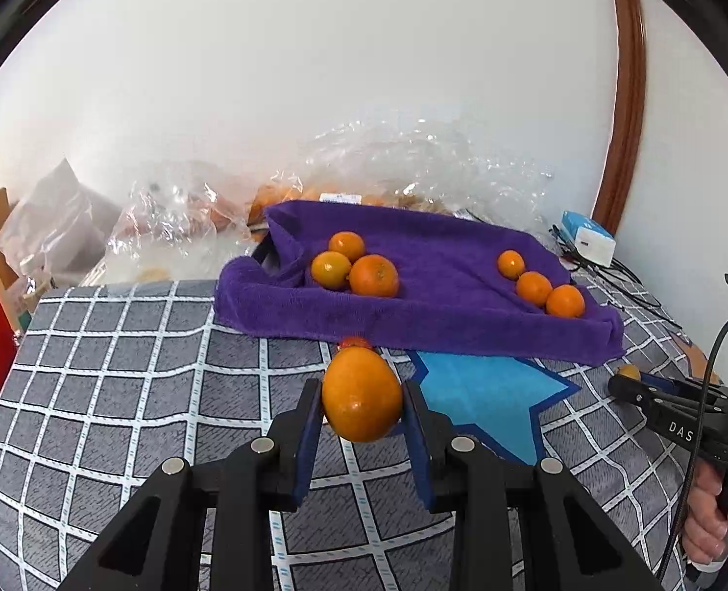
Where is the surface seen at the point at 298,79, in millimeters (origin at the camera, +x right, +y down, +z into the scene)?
(-101, -342, 377)

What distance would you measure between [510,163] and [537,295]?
0.28 meters

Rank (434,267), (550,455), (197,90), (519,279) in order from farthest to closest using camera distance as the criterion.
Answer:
(197,90) > (434,267) > (519,279) > (550,455)

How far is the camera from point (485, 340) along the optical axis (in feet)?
0.68

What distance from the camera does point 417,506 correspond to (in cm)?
11.8

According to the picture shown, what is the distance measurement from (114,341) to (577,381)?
0.37 m

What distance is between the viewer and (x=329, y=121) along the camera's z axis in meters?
0.42

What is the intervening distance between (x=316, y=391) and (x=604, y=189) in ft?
2.60

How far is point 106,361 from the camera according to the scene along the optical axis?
0.16m

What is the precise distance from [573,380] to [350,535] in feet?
0.68

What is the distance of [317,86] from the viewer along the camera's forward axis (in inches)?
15.31

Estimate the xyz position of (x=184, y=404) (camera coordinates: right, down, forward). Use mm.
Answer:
(-105, 63, 145)

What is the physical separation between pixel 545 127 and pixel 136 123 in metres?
0.77

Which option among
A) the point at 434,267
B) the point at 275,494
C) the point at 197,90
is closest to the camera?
the point at 275,494

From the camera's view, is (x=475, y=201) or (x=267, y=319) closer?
(x=267, y=319)

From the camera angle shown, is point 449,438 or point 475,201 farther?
point 475,201

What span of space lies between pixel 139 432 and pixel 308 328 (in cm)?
13.2

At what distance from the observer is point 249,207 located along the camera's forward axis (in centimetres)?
31.5

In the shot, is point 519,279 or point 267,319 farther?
point 519,279

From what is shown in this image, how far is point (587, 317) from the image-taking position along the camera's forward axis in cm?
23.2

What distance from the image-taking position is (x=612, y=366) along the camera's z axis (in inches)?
8.39

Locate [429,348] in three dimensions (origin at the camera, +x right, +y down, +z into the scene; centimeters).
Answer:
(4.7, 3.7, 20.9)

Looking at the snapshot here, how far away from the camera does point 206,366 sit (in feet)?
0.56
